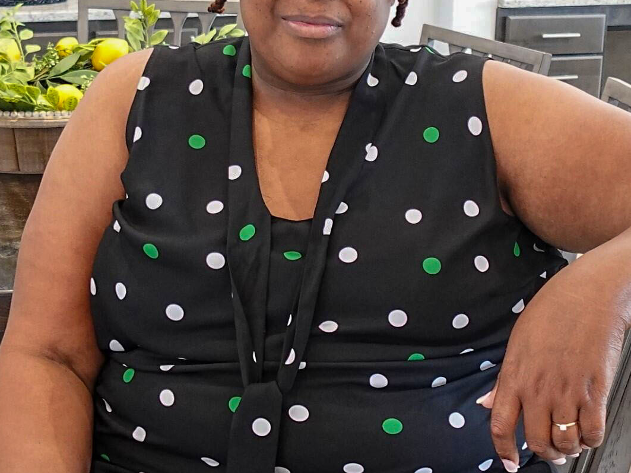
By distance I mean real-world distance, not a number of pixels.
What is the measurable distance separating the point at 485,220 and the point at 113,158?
426 mm

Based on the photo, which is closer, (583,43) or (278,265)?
(278,265)

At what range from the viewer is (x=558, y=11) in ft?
12.9

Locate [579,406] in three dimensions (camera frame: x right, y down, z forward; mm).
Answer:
(220, 141, 966)

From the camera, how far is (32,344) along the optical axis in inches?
49.9

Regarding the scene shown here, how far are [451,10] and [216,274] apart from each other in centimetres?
268

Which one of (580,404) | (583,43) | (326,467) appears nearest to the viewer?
(580,404)

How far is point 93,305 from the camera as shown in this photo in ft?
4.21

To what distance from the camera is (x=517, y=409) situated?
0.98m

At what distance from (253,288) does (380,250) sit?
0.46 feet

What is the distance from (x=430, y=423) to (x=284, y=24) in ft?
1.50

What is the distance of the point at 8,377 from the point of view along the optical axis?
4.09 feet

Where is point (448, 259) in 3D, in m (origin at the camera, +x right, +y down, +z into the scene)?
(0.14, 0.02, 1.20)

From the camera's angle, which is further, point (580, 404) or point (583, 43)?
point (583, 43)

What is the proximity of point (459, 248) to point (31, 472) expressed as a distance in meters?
0.50

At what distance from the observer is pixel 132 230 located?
125cm

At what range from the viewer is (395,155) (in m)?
1.25

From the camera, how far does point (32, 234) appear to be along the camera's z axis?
4.25 feet

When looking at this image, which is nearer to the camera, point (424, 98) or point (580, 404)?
point (580, 404)

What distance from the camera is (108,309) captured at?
126 centimetres

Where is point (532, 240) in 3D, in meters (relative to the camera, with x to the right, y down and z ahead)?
(0.24, 0.00, 1.28)

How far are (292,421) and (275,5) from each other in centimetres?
45

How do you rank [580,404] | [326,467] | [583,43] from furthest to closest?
[583,43]
[326,467]
[580,404]
